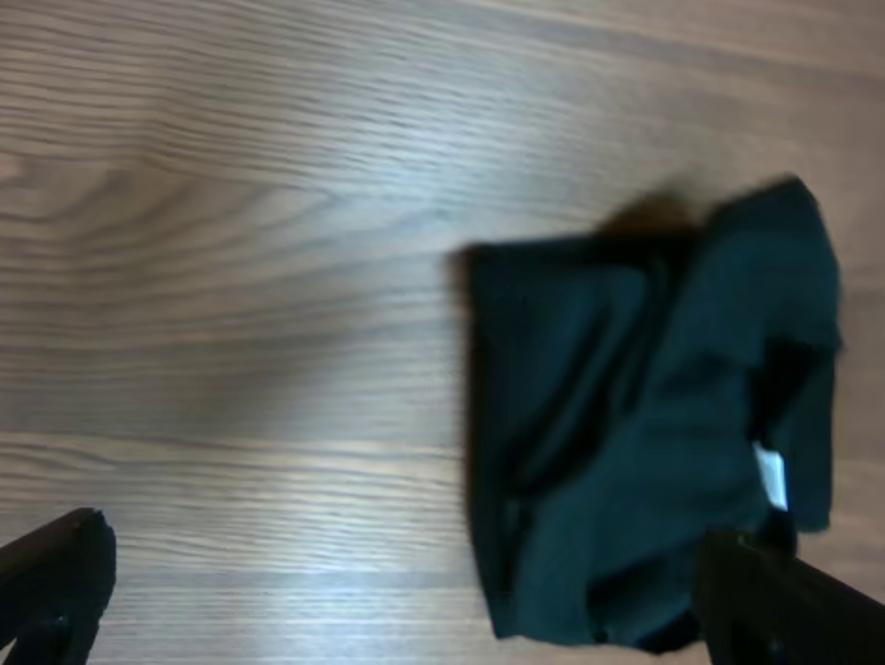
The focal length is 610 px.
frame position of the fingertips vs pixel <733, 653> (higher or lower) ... higher
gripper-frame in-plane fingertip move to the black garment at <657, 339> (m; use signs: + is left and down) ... (-0.10, 0.04)
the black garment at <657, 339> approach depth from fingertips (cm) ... 14
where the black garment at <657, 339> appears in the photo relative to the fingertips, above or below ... above
